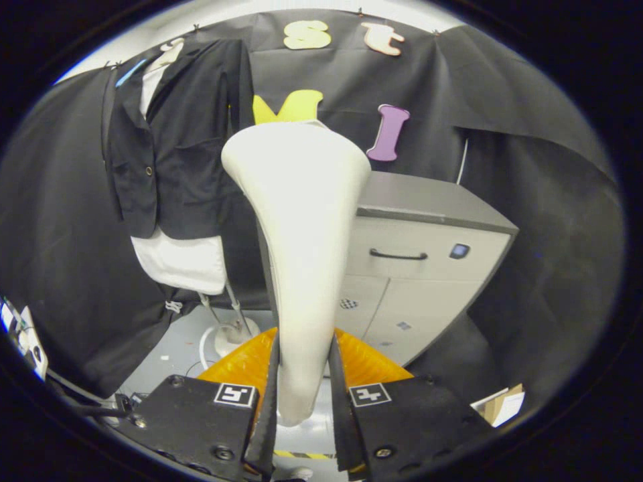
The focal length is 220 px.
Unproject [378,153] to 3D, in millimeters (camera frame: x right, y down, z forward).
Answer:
(234, -405, 789)

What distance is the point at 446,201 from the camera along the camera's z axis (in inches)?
15.39

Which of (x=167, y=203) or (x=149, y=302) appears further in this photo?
(x=149, y=302)

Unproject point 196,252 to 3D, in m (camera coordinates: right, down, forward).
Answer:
(-0.303, 0.032, 0.462)

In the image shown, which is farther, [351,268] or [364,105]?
[364,105]

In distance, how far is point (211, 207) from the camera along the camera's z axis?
1.367 ft

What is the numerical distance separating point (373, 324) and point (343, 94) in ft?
2.953

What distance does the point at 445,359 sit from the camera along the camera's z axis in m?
0.817

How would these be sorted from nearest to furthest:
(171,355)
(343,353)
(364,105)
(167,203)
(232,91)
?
(343,353)
(232,91)
(167,203)
(364,105)
(171,355)

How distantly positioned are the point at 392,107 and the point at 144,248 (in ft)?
3.372

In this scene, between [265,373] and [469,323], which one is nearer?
[265,373]

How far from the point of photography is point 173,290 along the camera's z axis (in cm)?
128.7

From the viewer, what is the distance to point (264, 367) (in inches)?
3.42

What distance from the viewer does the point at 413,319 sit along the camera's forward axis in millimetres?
498

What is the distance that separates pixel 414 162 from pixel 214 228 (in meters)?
0.811

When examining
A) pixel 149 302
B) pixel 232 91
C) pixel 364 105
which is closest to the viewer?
pixel 232 91

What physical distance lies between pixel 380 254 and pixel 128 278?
144.9cm

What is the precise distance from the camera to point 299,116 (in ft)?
2.195

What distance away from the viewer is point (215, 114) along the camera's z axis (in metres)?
0.320

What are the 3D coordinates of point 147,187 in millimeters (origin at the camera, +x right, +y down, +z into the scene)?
(-391, -144, 354)

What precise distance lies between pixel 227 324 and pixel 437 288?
0.978 meters

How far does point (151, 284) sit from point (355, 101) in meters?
1.714

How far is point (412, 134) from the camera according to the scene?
0.732m
